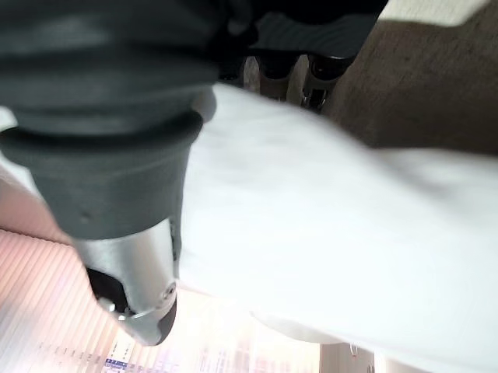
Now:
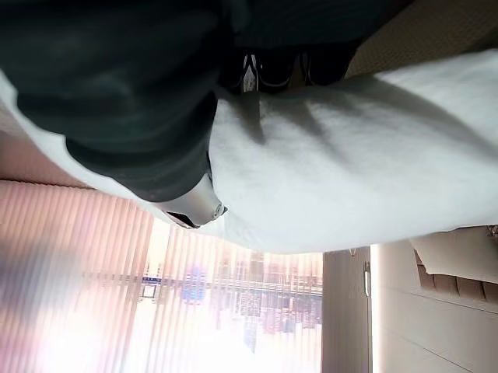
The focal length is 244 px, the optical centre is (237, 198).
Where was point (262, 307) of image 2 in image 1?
out of view
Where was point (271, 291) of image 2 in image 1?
out of view
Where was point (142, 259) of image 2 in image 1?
[111, 336]
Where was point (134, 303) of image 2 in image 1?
out of view
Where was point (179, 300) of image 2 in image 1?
out of view
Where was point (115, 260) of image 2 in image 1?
[80, 333]
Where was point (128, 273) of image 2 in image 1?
[91, 352]
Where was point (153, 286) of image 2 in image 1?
[116, 371]
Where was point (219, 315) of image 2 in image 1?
out of view
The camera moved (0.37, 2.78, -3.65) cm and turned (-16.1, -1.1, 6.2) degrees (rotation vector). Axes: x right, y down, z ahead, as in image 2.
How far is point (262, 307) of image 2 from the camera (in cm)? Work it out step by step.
In image 1: out of view, so can't triangulate
Depth ≈ 171.1 cm
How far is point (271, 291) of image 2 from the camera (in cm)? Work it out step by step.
In image 1: out of view, so can't triangulate
Depth ≈ 173.4 cm
